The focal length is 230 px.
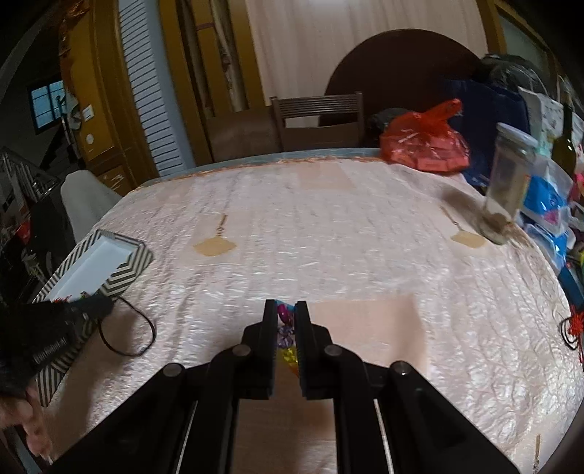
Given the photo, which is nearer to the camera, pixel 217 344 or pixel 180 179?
pixel 217 344

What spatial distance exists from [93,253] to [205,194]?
0.305 metres

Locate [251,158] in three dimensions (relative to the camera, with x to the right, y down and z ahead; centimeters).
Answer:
(-9.4, -27.9, 63.8)

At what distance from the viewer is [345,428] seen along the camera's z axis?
0.129ft

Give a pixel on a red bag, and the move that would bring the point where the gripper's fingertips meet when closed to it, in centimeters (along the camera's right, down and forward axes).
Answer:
(423, 146), offset (31.4, -26.7, 25.9)

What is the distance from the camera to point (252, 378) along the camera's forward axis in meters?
0.064

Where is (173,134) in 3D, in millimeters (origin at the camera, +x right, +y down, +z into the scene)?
(-588, -625, 994)

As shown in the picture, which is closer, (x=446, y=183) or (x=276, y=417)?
(x=276, y=417)

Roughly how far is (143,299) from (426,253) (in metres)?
0.378

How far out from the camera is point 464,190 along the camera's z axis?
32.9 centimetres

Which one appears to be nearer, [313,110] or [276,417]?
[276,417]

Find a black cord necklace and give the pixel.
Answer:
(128, 328)

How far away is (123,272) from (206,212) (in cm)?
19.7

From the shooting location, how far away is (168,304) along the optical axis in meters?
0.246

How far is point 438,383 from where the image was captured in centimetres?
13.0

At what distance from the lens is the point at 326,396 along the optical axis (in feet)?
0.198

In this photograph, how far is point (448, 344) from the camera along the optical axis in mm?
153

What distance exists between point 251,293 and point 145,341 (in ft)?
0.462

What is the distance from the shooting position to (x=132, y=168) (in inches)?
40.34
